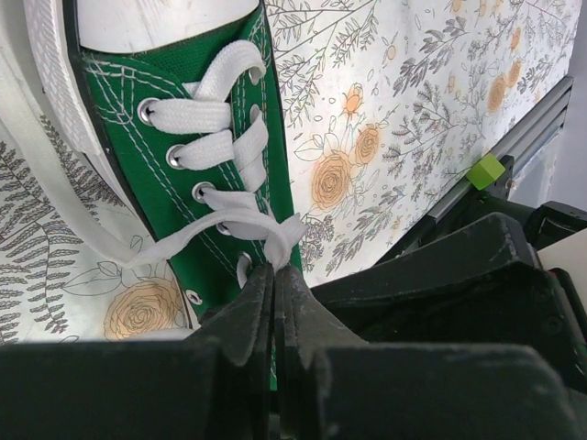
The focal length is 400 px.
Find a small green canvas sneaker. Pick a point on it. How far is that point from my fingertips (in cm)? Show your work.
Where the fingertips would meet: pixel (279, 273), depth ~ 14.9 cm
Small green canvas sneaker: pixel (168, 109), depth ~ 12.5 cm
Ahead = object depth - fingertip depth = 12.5 - 14.9 = -2.4 cm
Right of the fingertips ~ -3.5 cm
Down from the fingertips ~ -5.5 cm
Distance = sqrt(ahead**2 + right**2 + down**2) = sqrt((-2.4)**2 + (-3.5)**2 + (-5.5)**2) = 6.9 cm
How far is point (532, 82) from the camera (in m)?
0.475
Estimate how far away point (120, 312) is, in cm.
19.3
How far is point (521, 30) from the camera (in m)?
0.405
